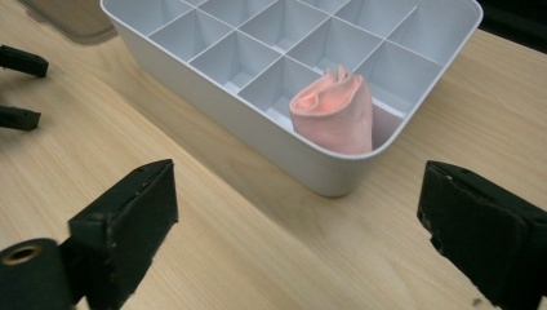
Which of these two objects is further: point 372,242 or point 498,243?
point 372,242

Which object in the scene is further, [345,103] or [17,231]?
[17,231]

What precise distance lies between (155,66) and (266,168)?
153mm

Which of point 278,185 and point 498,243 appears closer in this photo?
point 498,243

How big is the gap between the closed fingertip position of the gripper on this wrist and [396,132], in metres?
0.103

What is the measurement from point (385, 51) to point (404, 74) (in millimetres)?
30

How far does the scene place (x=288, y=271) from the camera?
214mm

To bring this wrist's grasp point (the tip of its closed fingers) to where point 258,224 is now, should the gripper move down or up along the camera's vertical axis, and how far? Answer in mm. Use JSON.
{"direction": "down", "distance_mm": 51}

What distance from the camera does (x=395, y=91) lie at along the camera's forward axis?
29.8 centimetres

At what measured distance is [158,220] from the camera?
0.259 feet

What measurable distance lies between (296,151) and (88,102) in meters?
0.249

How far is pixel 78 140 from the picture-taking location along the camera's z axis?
0.280 m

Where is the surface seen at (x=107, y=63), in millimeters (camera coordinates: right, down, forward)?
(-202, -111, 340)

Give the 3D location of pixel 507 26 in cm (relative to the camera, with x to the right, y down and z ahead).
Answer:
(113.2, -61.9, 134.6)

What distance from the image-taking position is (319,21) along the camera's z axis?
0.304 metres

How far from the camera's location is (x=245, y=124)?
0.756ft

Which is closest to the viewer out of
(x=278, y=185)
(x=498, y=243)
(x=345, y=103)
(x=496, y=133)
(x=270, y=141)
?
(x=498, y=243)

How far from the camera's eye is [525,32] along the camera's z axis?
131.8cm

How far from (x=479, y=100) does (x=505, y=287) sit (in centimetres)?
30.8

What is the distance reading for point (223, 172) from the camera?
25.9cm

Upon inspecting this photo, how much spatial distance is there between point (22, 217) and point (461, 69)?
1.543 feet

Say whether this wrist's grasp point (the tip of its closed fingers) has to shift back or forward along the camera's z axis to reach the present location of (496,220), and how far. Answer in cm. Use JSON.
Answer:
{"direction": "back", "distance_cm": 4.8}

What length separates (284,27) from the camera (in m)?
0.341

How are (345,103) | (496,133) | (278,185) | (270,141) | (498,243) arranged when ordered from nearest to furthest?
(498,243), (345,103), (270,141), (278,185), (496,133)

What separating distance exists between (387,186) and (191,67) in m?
0.195

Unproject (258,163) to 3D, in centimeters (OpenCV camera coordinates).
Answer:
(-1.4, 0.8, 26.4)

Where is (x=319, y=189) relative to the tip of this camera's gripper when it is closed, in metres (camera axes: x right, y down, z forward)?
(0.030, 0.022, 0.121)
